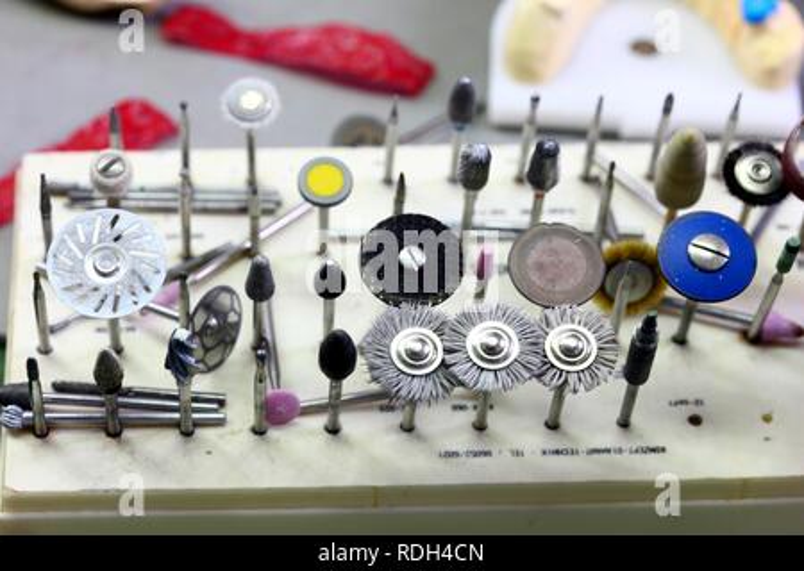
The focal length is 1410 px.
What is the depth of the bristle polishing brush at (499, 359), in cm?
30.4
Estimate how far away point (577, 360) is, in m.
0.306
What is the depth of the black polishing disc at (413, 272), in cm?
31.5
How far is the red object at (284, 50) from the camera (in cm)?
47.1
